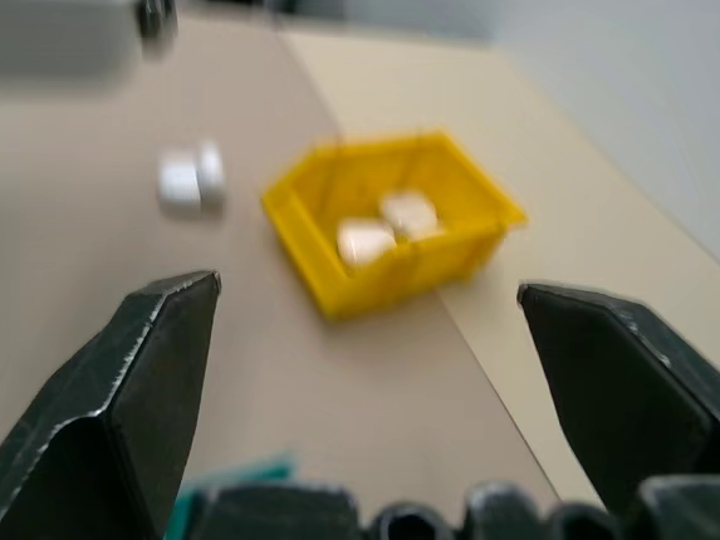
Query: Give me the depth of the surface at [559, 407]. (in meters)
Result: Close to 0.089 m.
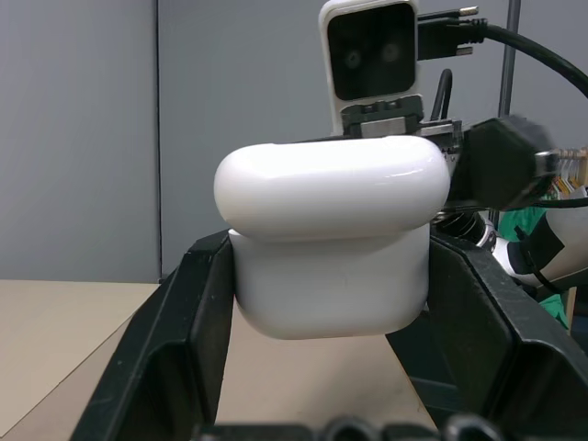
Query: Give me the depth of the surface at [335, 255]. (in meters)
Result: Close to 0.086 m.
